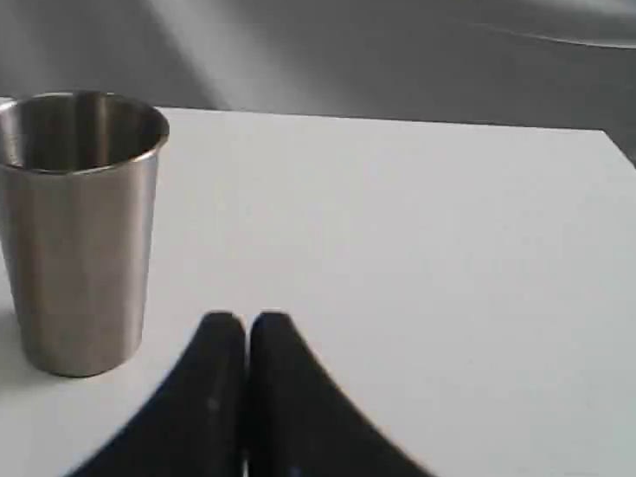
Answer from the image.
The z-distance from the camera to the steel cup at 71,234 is 0.33 m.
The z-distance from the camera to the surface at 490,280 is 0.52 m.
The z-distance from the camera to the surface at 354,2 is 0.95 m.
